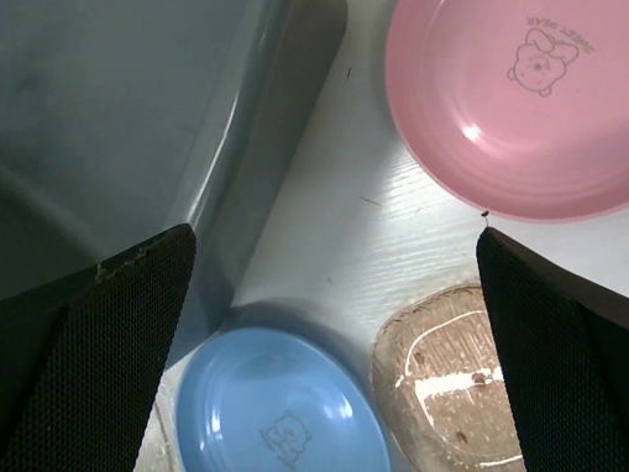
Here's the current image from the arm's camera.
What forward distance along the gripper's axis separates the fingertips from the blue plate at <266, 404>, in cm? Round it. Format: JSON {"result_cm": 3}
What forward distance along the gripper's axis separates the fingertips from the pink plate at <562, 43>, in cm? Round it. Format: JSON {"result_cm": 18}
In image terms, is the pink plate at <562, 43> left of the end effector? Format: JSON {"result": false}
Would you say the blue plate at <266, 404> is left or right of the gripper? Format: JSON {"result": "left"}
